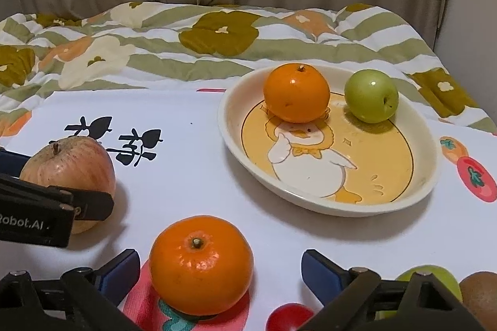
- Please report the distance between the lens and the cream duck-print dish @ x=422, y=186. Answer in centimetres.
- 17.7 centimetres
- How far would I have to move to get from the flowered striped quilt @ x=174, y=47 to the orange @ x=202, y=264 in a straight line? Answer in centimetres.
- 81.5 centimetres
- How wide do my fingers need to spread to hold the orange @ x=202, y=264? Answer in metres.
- 0.056 metres
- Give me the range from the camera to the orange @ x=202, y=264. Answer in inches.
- 5.6 inches
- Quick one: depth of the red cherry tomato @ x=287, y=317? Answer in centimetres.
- 13.8 centimetres
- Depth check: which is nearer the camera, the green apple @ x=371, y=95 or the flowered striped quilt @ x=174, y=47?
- the green apple
